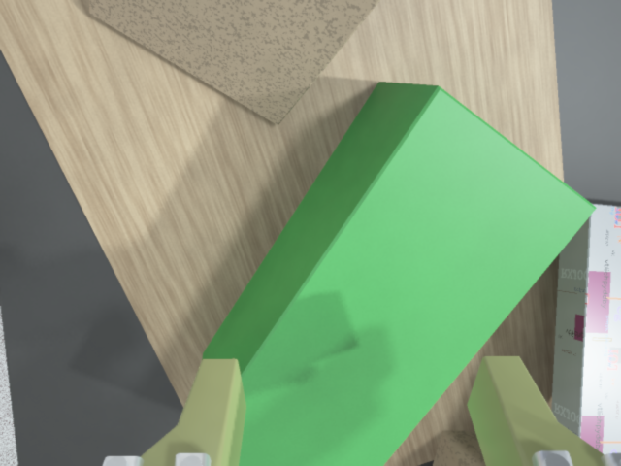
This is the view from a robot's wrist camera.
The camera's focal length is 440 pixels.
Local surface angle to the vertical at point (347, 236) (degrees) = 90
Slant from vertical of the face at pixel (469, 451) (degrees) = 0
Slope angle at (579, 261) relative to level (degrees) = 90
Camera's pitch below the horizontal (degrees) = 68
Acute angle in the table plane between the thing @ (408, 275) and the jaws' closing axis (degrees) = 56
